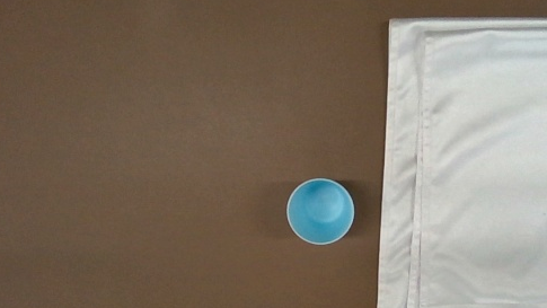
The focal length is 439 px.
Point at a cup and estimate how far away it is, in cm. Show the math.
Pixel: (321, 211)
Edges: (320, 178), (320, 244)
Apparent size = 244 - 178 = 66 px
True size: about 8.8 cm
Distance = focal length * true size / apparent size = 439 * 8.8 / 66 = 58.5 cm
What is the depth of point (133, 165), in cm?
58.5
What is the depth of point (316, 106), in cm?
56.7
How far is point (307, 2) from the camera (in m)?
0.549
